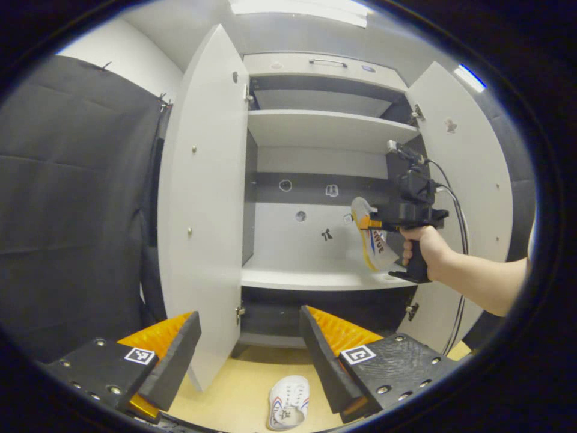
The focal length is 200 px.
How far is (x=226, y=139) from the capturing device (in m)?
0.27

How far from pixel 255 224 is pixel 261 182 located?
0.524ft

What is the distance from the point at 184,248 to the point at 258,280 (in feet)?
0.80

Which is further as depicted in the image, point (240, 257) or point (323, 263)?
point (323, 263)

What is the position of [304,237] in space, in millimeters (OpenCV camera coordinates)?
(53, 76, 623)

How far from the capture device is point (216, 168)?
0.814 ft

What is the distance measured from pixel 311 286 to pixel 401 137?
0.53 metres

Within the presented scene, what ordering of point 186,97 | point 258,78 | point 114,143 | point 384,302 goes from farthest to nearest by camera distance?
1. point 114,143
2. point 384,302
3. point 258,78
4. point 186,97

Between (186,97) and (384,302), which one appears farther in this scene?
(384,302)

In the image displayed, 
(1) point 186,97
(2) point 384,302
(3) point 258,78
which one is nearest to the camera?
(1) point 186,97

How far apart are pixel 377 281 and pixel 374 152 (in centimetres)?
49.3

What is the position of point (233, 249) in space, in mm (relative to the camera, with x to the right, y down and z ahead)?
(-101, 71, 340)

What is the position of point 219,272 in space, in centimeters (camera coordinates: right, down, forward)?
(-10.5, 10.0, 27.6)

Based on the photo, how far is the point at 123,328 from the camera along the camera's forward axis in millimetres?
600

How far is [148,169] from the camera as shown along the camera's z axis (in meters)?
0.83

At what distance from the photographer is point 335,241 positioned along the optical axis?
61.9cm

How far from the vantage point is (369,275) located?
43.5 cm

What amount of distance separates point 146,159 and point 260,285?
40.44 inches

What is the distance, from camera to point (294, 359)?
0.41m

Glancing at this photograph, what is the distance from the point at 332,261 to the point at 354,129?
1.516 feet

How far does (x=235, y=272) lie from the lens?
1.179ft

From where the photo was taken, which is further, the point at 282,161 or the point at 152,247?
the point at 152,247

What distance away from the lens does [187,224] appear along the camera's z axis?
181 millimetres
